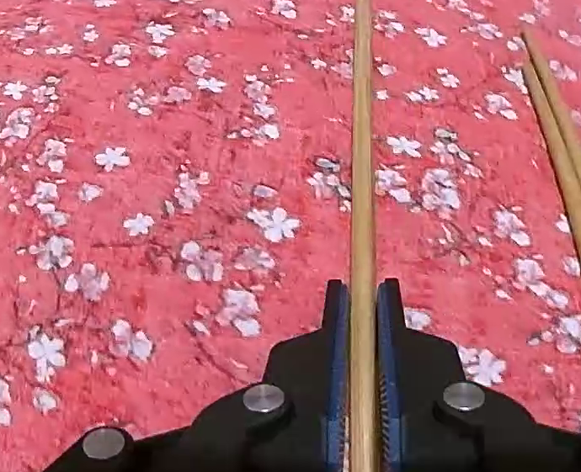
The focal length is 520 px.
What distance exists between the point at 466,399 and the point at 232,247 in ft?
0.27

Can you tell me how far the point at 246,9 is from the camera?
19.9 cm

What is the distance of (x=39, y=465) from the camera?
0.11m

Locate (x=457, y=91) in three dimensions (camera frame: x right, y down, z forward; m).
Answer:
(0.060, -0.052, 0.176)

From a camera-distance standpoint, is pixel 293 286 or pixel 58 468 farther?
pixel 293 286

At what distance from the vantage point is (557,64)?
0.19 metres

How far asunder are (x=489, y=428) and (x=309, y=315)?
68 mm

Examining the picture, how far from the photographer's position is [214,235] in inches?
5.67

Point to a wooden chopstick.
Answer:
(362, 124)

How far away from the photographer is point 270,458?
72 millimetres

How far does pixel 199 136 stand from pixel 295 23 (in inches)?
2.69

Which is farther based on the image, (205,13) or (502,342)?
(205,13)

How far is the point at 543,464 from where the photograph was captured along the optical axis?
6.2cm

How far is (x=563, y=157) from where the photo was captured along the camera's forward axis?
0.513 ft

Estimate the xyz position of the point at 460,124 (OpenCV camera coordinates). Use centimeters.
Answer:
(5.7, -3.7, 16.7)

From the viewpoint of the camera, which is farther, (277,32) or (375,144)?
(277,32)

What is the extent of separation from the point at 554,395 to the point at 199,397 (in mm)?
90

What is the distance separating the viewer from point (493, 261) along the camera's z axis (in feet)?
0.46
